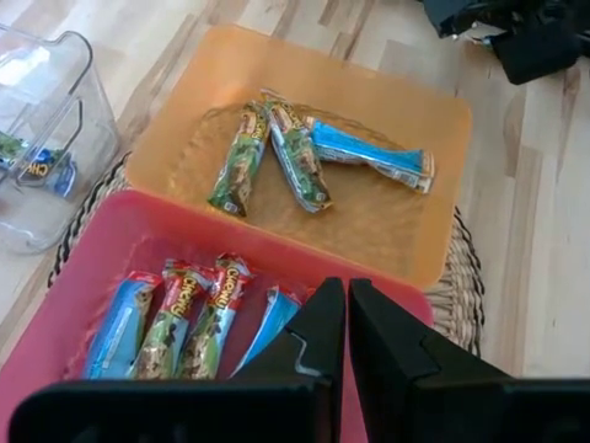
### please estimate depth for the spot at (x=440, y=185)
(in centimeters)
~37 cm

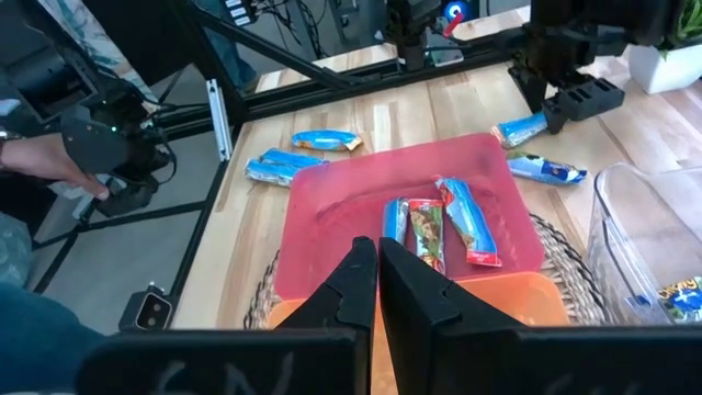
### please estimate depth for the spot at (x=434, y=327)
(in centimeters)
~6 cm

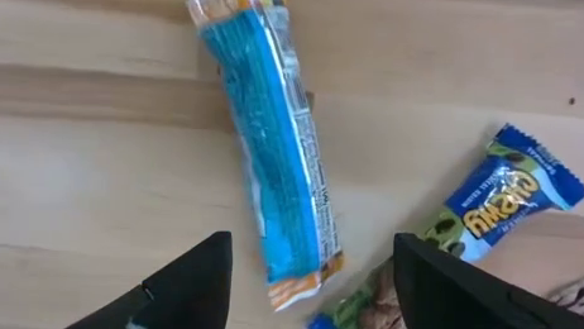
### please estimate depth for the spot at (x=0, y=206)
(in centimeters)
~19 cm

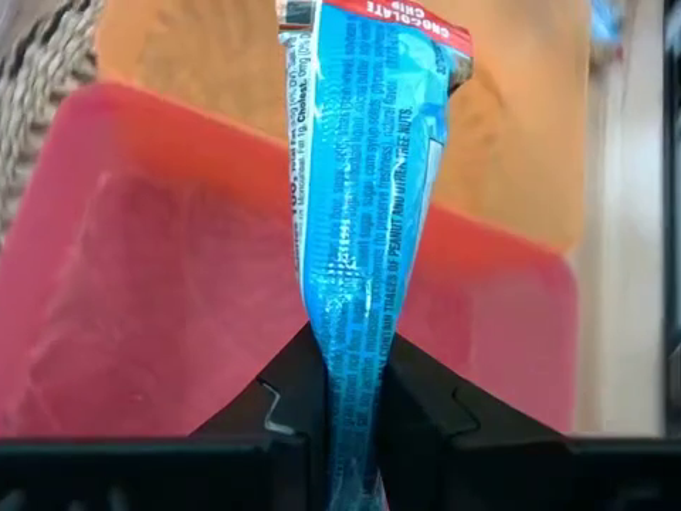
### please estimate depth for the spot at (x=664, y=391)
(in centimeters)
~37 cm

